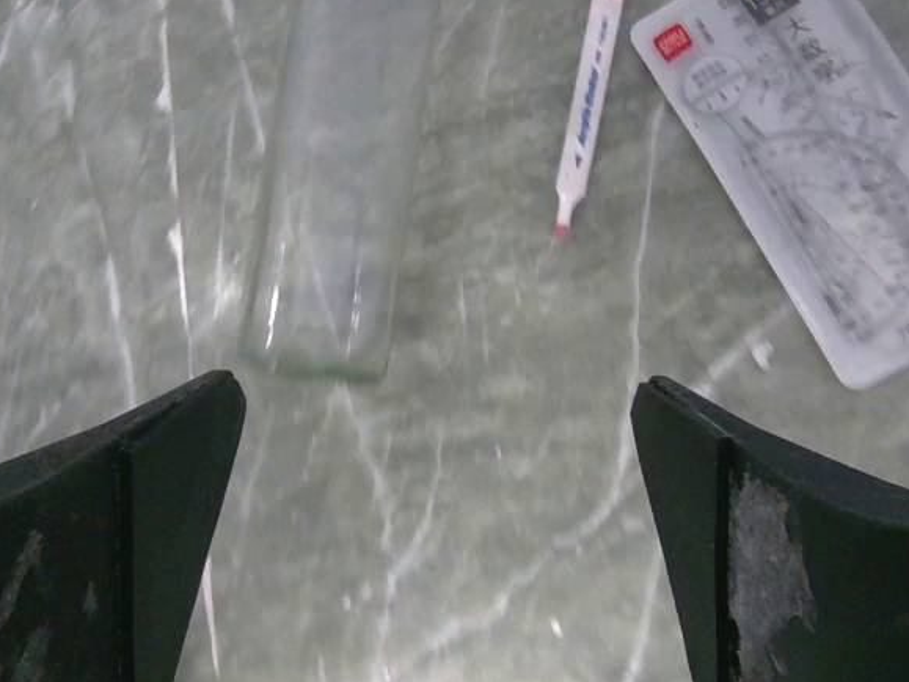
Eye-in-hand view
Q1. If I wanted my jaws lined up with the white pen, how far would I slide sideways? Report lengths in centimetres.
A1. 5.7 centimeters right

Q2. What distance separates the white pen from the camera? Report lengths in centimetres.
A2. 28.9 centimeters

